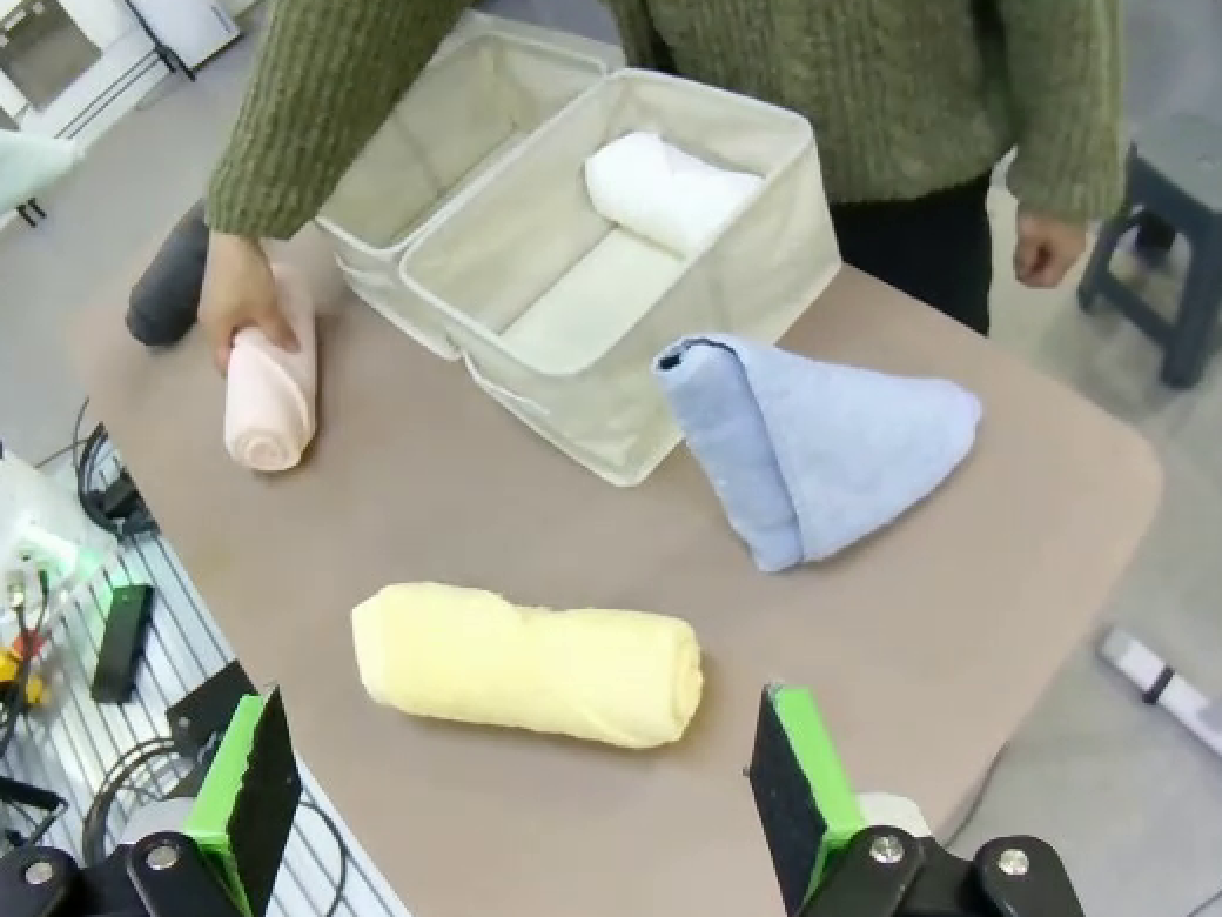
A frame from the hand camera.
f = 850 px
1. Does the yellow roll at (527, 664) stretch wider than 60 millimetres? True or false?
true
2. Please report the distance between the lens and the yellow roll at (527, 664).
approximately 517 millimetres
